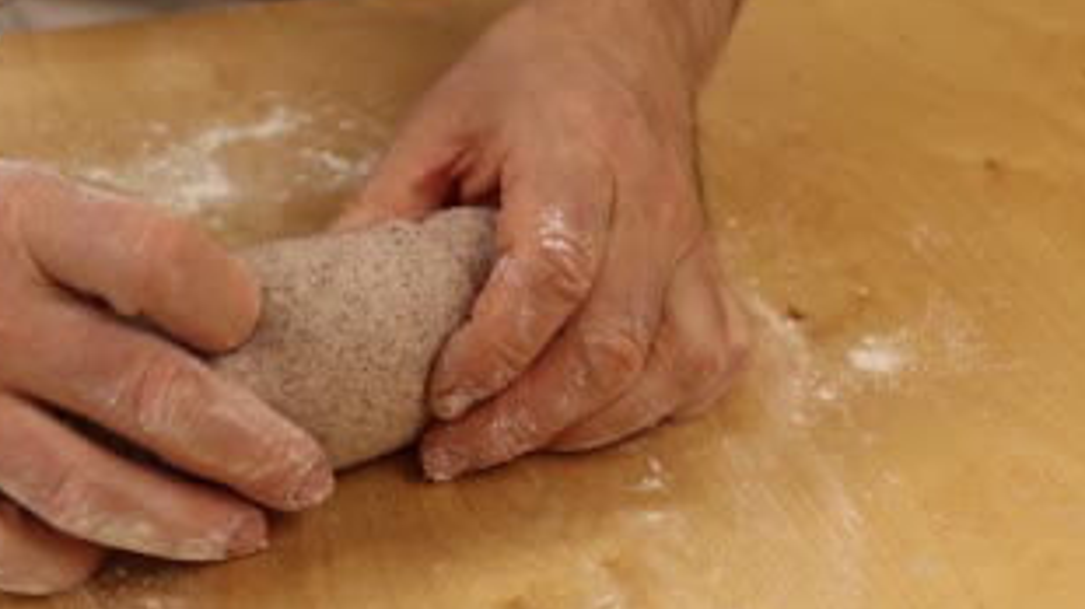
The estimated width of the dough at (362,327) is 7.5 centimetres.
